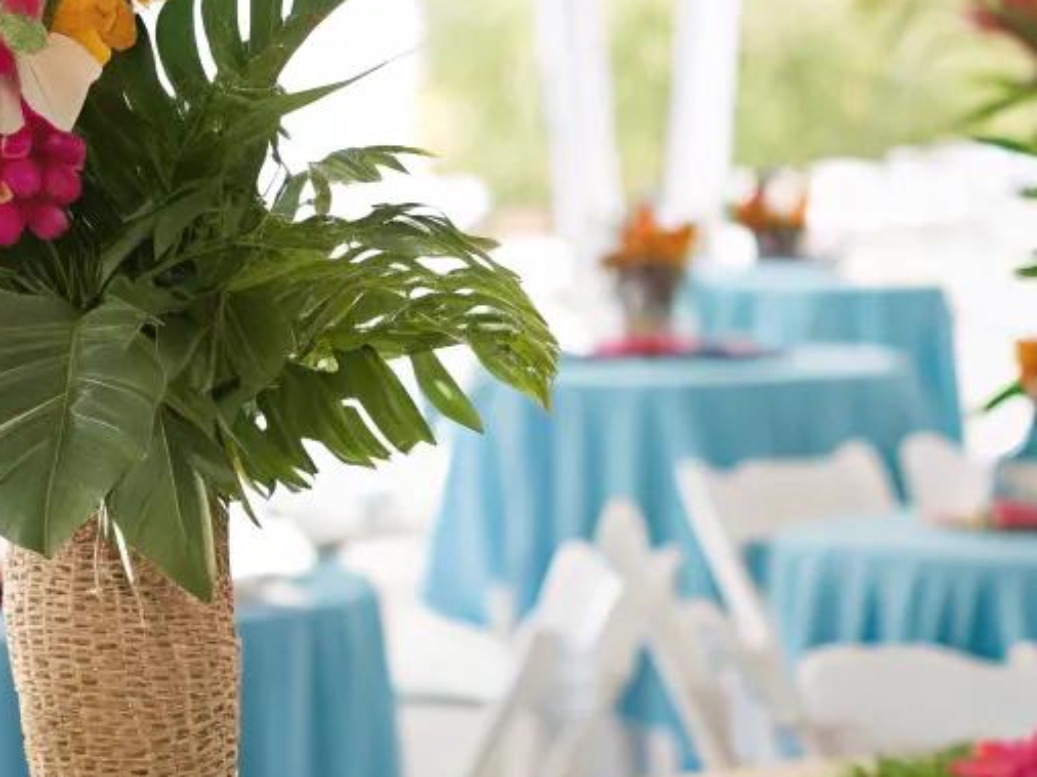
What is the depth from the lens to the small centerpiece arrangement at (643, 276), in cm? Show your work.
Opposite edges: (659, 213), (626, 343)
Actual span across the line of sight ≈ 35.7 cm
Span in pixels = √((659 - 626)² + (343 - 213)²) = 134 px
Focal length ≈ 3740 px
Depth = focal length × actual span / span in pixels = 3740 × 35.7 / 134 = 996.4 cm
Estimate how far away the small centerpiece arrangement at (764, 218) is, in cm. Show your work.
Opposite edges: (769, 175), (769, 263)
Actual span across the line of sight ≈ 29.2 cm
Span in pixels = 263 - 175 = 88 px
Depth = focal length × actual span / span in pixels = 3740 × 29.2 / 88 = 1241.0 cm
